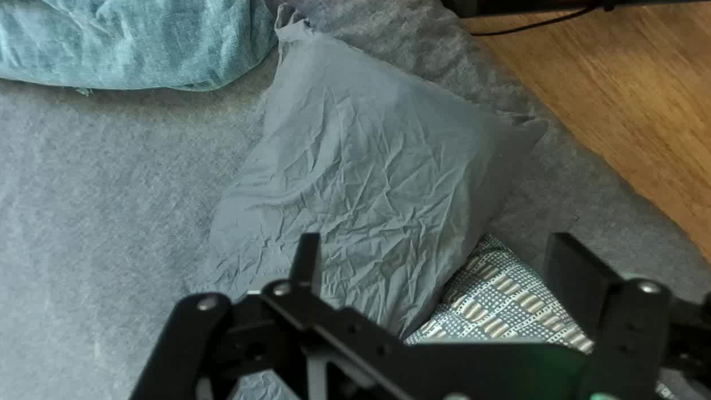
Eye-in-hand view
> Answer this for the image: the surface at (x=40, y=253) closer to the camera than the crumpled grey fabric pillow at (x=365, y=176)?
No.
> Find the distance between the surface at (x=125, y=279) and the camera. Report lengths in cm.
84 cm.
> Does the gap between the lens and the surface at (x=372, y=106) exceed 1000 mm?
No.
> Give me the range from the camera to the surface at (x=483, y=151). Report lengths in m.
0.56 m.
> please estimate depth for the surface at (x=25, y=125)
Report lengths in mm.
818 mm.
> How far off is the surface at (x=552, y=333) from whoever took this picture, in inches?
21 in.
